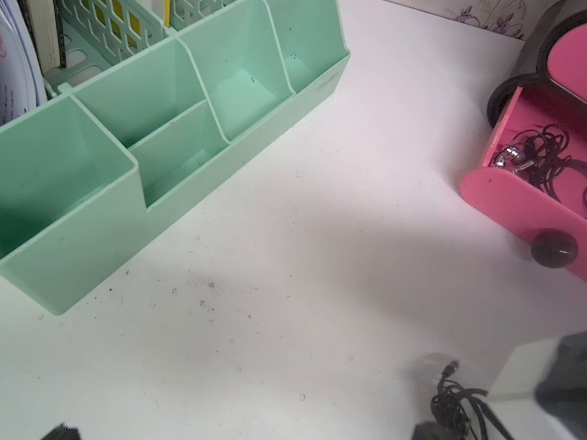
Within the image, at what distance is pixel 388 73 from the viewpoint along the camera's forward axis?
0.419m

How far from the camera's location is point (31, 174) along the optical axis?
196 mm

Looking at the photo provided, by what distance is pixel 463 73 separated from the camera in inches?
17.91

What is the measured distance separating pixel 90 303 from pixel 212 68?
0.195m

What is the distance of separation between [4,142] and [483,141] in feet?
1.404

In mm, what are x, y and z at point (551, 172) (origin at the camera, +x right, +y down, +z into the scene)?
(244, -41, 375)

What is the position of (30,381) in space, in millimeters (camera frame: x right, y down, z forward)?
(-163, 94, 190)

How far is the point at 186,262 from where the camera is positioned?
0.831 ft

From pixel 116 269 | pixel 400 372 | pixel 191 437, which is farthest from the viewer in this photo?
pixel 400 372

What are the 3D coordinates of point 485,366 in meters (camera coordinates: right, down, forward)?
(0.147, 0.108, 0.285)

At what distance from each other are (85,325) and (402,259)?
25.2 centimetres

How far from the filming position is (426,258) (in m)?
0.317

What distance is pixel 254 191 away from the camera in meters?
0.299

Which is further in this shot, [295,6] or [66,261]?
[295,6]

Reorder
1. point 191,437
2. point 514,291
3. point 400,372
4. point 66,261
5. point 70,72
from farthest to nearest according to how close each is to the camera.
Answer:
1. point 514,291
2. point 70,72
3. point 400,372
4. point 191,437
5. point 66,261

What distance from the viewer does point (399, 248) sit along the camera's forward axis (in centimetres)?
31.4

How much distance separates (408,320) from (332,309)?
6.3 cm

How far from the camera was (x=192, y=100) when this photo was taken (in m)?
0.257

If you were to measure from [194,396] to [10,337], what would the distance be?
0.124 meters

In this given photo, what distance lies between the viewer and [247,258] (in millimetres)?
270

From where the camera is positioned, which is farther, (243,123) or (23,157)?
(243,123)

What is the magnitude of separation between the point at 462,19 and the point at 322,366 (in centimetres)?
50.5

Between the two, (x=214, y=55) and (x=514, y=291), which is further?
(x=514, y=291)
